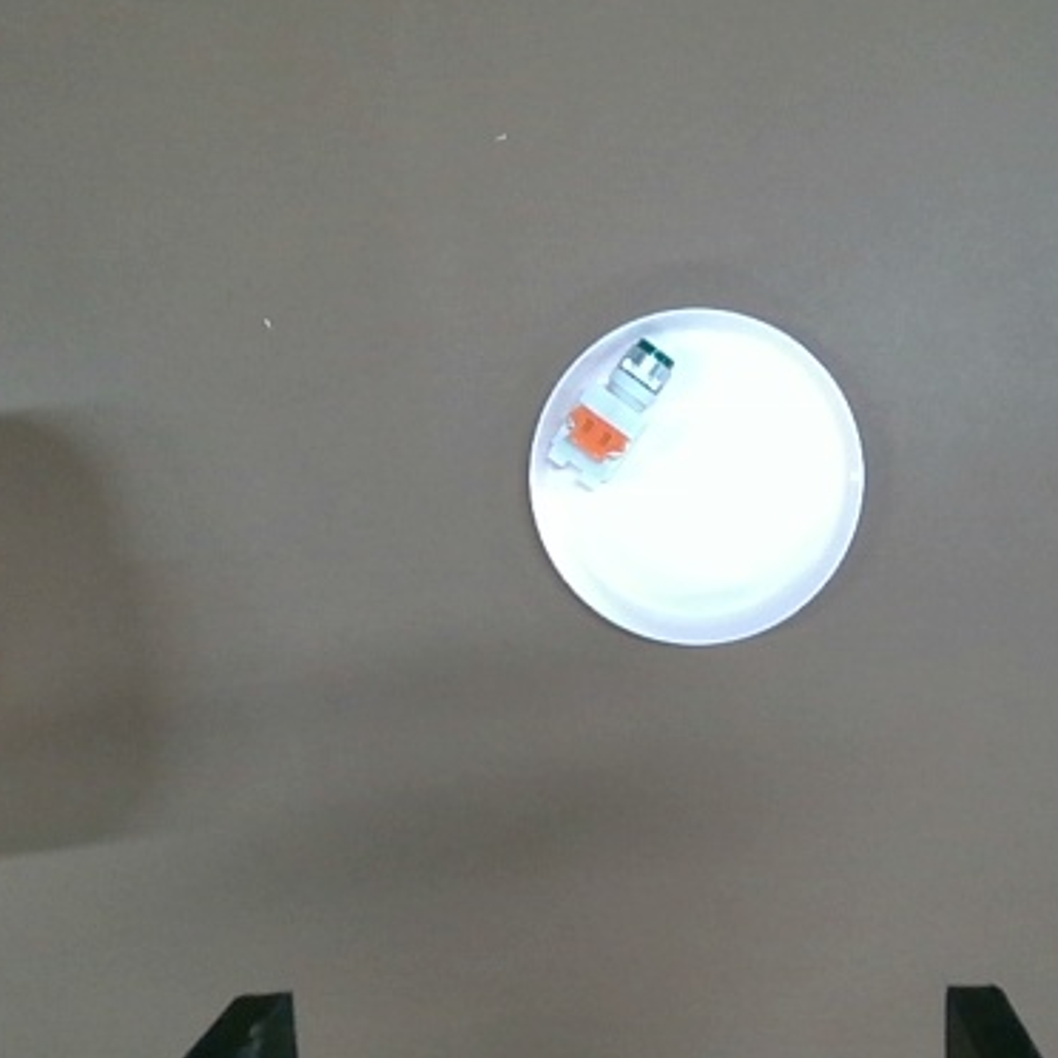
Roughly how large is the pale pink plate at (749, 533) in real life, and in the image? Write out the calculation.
Real span ≈ 18.6 cm
Edge pixels: (698, 308), (698, 644)
Span in pixels = 644 - 308 = 336 px
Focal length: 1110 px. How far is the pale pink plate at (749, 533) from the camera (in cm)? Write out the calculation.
Depth = focal length · real span / span in pixels = 1110 · 18.6 / 336 = 61.4 cm
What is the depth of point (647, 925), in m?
0.659
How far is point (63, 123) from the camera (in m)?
0.609
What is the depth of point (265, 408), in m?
0.626
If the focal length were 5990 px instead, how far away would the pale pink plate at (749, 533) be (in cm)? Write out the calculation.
Depth = focal length · real span / span in pixels = 5990 · 18.6 / 336 = 331.6 cm
